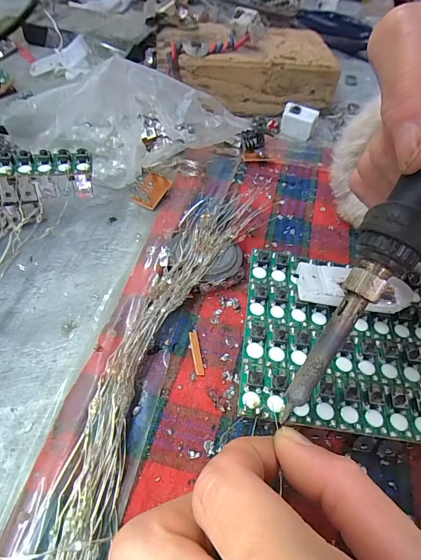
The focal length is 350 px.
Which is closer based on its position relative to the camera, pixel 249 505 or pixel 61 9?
pixel 249 505

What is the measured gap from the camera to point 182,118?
0.768 ft

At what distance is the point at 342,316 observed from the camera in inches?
4.66

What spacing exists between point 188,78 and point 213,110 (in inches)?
2.70

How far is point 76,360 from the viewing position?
0.497ft

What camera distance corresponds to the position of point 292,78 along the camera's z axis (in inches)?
11.90

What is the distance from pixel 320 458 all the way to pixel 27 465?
0.106 m

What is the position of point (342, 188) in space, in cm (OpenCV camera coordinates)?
(7.8, -5.2, 21.6)

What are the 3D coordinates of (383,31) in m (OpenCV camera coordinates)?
(0.053, -0.075, 0.118)

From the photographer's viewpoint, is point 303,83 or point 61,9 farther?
point 61,9

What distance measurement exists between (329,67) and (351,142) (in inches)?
5.40

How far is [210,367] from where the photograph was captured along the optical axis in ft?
0.500

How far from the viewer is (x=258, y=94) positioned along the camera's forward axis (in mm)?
306

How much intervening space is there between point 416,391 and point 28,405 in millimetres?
159

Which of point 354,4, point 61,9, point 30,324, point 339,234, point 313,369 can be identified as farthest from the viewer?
point 354,4

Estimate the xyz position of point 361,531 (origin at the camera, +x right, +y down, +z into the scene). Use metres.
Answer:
(0.037, 0.063, 0.079)

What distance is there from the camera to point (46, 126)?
25.7 cm

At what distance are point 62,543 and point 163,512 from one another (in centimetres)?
4.9

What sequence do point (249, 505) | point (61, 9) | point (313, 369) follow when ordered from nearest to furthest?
point (249, 505)
point (313, 369)
point (61, 9)

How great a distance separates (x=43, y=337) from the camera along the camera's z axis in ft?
0.518

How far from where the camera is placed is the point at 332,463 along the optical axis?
94 mm

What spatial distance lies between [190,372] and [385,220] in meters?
0.094

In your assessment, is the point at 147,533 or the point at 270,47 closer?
the point at 147,533
